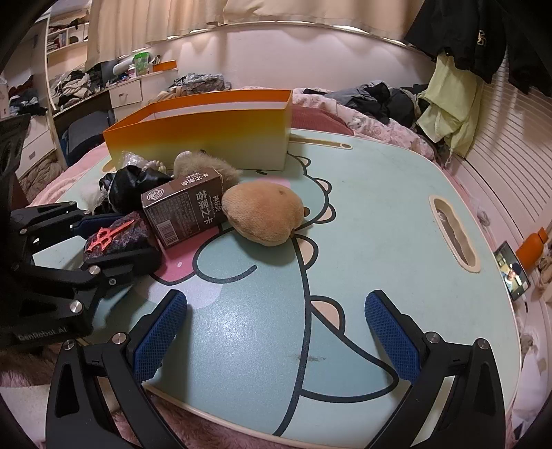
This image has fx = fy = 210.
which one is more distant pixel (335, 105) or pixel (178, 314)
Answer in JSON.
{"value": "pixel (335, 105)"}

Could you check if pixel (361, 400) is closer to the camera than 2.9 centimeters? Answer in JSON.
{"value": false}

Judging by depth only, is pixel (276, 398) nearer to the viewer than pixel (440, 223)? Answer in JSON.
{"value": true}

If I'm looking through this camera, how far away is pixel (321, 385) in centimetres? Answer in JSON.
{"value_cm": 7.8}

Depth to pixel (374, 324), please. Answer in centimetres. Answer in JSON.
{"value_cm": 9.1}

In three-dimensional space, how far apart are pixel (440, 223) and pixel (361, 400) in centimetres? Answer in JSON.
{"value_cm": 17.0}

